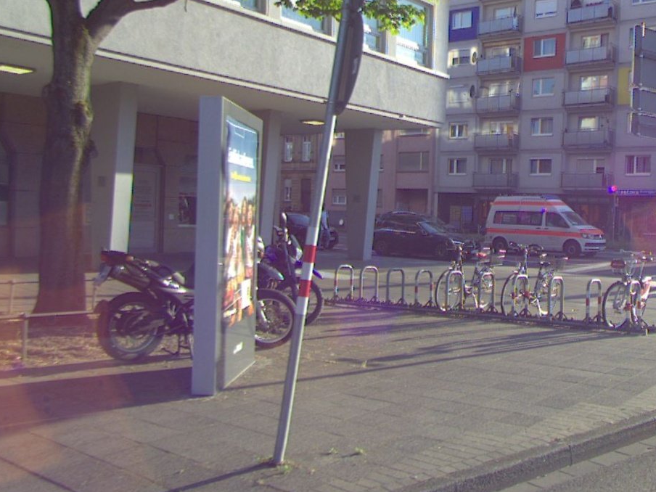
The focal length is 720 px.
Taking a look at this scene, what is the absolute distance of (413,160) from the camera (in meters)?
58.7

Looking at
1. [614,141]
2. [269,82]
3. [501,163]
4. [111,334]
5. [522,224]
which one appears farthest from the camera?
[501,163]

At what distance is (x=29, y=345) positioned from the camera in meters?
8.17

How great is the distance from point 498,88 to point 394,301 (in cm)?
4484

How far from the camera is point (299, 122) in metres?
22.5

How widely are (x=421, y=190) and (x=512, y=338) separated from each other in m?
52.5

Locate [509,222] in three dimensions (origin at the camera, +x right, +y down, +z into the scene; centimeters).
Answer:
(766, -96, 2956)

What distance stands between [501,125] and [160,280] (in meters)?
49.6

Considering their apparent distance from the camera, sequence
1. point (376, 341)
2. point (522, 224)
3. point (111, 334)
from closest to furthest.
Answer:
1. point (111, 334)
2. point (376, 341)
3. point (522, 224)

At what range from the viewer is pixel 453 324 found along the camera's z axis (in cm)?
974

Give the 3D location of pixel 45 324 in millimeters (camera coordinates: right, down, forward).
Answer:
(-3273, 882, 9389)

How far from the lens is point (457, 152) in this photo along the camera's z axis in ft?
183

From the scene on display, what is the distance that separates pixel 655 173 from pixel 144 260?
4414 cm

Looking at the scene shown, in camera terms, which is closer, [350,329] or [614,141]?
[350,329]

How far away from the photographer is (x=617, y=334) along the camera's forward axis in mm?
8679

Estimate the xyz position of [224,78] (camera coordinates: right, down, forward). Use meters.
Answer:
(-2.07, -3.36, 15.57)

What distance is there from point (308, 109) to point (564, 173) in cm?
3358

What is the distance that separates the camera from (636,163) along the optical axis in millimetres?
45596

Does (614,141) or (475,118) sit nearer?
(614,141)

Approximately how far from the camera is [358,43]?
419cm

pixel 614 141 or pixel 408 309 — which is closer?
pixel 408 309

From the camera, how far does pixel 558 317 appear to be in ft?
33.4

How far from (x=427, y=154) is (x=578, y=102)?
45.8 ft
